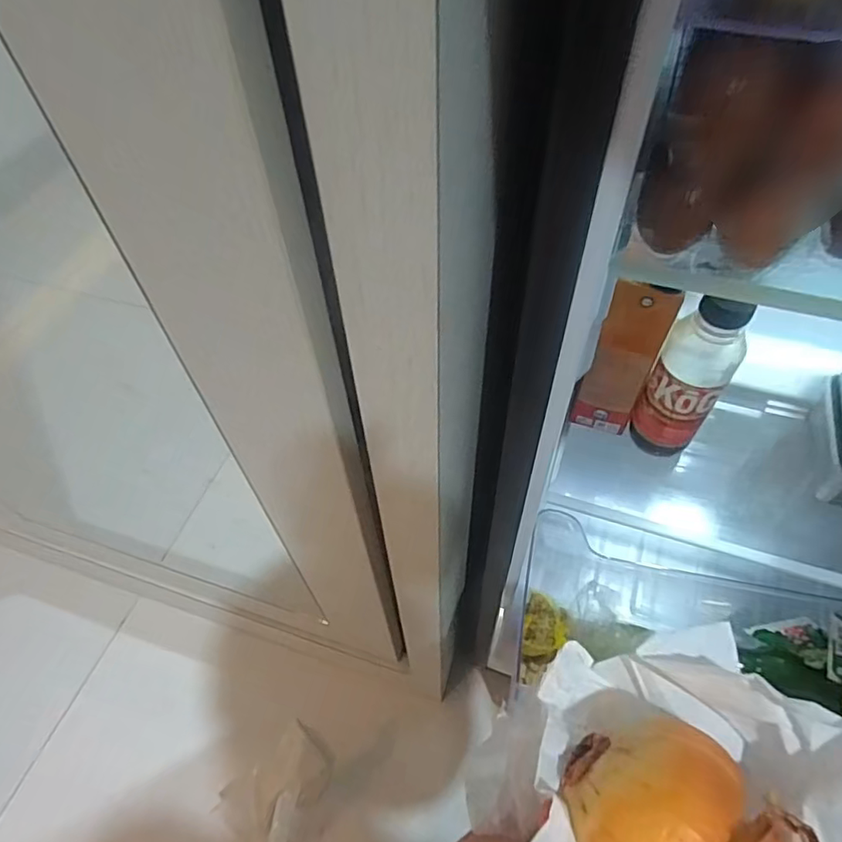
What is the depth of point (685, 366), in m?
0.50
